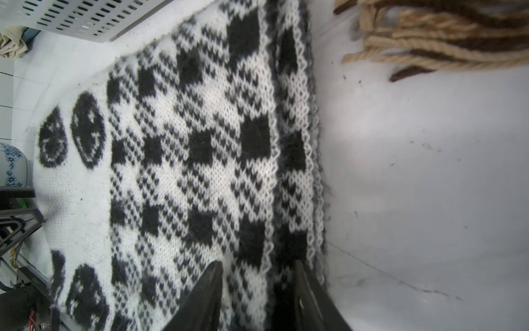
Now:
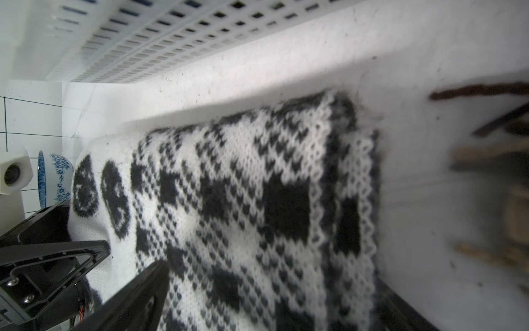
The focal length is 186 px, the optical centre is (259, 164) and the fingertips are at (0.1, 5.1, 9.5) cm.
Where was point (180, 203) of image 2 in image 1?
[158, 89]
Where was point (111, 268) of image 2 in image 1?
[81, 209]
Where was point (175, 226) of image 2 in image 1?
[153, 115]
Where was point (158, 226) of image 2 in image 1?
[135, 127]
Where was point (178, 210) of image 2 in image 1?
[156, 97]
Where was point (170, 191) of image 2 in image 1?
[149, 83]
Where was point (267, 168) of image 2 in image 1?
[229, 16]
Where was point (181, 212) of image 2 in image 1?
[159, 98]
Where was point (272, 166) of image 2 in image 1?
[232, 13]
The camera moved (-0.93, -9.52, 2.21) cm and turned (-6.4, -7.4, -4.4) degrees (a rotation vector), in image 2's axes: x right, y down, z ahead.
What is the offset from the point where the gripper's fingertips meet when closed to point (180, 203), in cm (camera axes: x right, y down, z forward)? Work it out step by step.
Same point in image 1: (158, 89)
Lens distortion: small
Without the rotation = (158, 89) rotated by (6.4, 7.4, 4.4) degrees = (189, 62)
Disparity in y = 62 - 203 = -141 px
Pixels from centre = 62 - 164 = -102 px
Depth = (focal length × move down - pixels from centre × move ahead) / disparity = (186 × (-9.52) - (-102) × 2.21) / (-141) = (-1770.72 - (-225.42)) / (-141) = -1545.3 / (-141) = 11.0 cm
Right of the camera ≈ -4.6 cm
Down from the camera ≈ 2.1 cm
From the fingertips = (right, down, depth) - fingertips = (-4.6, 2.1, 11.0) - (0.1, 5.1, 9.5) = (-4.7, -3.0, 1.5) cm
Between the fingers? no
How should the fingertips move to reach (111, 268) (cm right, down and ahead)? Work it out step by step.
Same point in image 1: (81, 209)
Lens distortion: small
Without the rotation = (81, 209) rotated by (6.4, 7.4, 4.4) degrees = (123, 173)
Disparity in y = 173 - 268 = -95 px
Pixels from centre = 173 - 164 = 9 px
Depth = (focal length × move down - pixels from centre × move ahead) / disparity = (186 × (-9.52) - 9 × 2.21) / (-95) = (-1770.72 - 19.89) / (-95) = -1790.61 / (-95) = 18.8 cm
Right of the camera ≈ -15.0 cm
Down from the camera ≈ 9.8 cm
From the fingertips = (right, down, depth) - fingertips = (-15.0, 9.8, 18.8) - (0.1, 5.1, 9.5) = (-15.1, 4.7, 9.3) cm
Between the fingers? no
